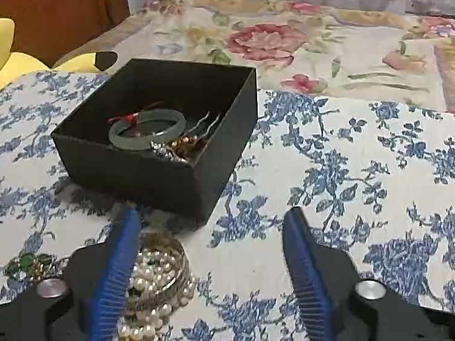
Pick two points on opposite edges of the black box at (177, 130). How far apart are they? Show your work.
Real span ≈ 14.4 cm
Opposite edges: (80, 104), (243, 149)
Span in pixels = √((243 − 80)² + (149 − 104)²) = 169 px
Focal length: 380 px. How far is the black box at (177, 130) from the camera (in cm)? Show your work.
Distance from the camera = focal length × real span / span in pixels = 380 × 14.4 / 169 = 32.4 cm
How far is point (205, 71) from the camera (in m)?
0.337
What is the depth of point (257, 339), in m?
0.187
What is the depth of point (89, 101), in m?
0.316
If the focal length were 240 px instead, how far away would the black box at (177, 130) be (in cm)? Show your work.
Distance from the camera = focal length × real span / span in pixels = 240 × 14.4 / 169 = 20.4 cm
